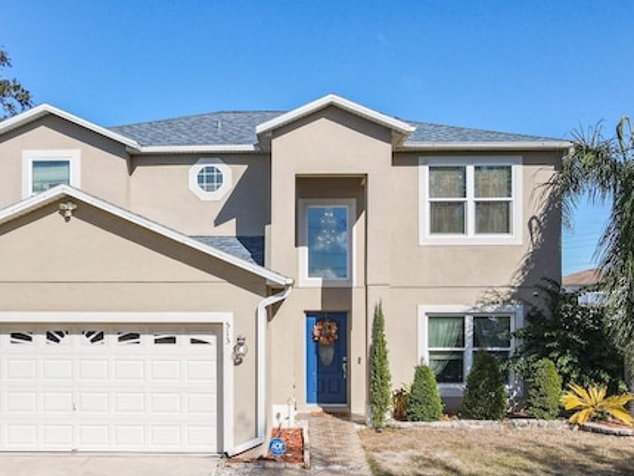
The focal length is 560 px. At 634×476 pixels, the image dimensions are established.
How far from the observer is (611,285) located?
37.0 feet

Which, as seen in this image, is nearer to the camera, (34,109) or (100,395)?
(100,395)

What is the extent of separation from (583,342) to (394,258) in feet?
13.5

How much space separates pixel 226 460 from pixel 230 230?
5.72m

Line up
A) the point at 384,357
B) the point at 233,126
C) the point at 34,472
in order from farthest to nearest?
the point at 233,126 → the point at 384,357 → the point at 34,472

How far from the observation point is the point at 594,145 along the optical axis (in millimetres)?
12110

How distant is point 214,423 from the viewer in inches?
369

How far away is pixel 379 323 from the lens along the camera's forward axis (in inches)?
459

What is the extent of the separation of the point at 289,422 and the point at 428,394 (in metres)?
2.98

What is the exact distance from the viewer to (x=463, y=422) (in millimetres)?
11268

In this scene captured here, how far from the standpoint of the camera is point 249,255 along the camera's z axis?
12.1 metres

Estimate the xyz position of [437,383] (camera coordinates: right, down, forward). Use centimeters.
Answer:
(262, 321, 1248)

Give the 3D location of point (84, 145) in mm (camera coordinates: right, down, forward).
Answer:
(-5427, -2172, 12925)

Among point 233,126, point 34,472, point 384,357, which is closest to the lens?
point 34,472

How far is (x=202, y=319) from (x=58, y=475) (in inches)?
130

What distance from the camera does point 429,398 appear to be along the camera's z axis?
11.5 metres

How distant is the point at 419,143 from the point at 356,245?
2609 millimetres

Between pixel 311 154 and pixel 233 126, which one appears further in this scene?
pixel 233 126

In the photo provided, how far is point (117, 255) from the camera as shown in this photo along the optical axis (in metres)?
9.48

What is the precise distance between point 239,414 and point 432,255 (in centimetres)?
594

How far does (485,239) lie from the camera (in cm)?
1304

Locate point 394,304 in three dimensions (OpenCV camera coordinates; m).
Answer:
(1.71, 1.50, 12.77)
